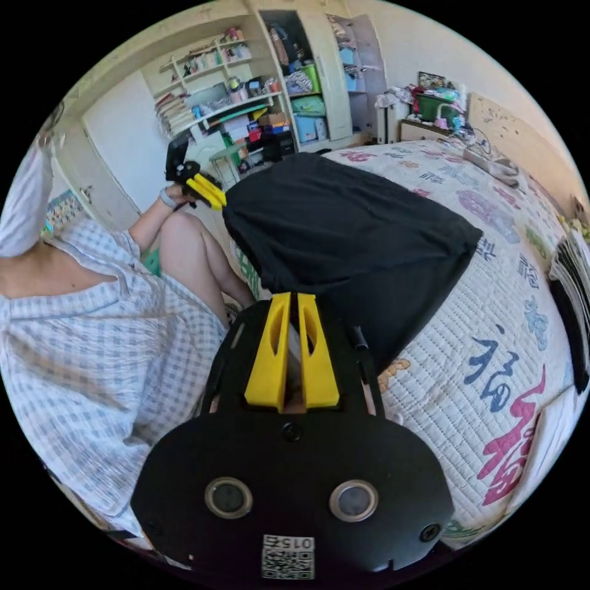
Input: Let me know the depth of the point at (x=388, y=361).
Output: Around 6.2 in.
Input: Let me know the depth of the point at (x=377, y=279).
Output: Around 7.9 in.
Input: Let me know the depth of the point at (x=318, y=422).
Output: Around 1.8 in.
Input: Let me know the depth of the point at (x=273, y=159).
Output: Around 67.6 in.
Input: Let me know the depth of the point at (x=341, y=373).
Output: Around 2.6 in.
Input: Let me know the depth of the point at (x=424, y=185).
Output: Around 11.1 in.
